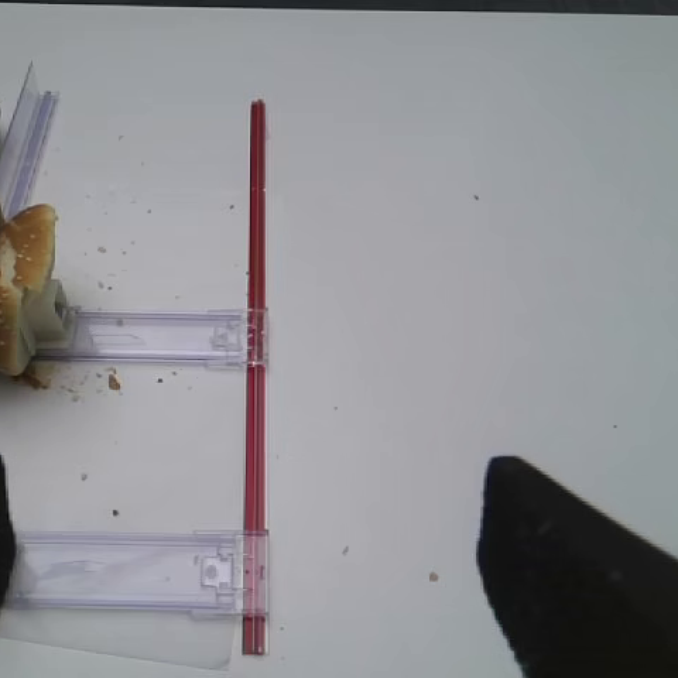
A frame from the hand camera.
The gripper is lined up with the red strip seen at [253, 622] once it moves 0.00 m to the right and 0.17 m down.
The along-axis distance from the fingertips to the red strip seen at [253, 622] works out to 0.14 m.
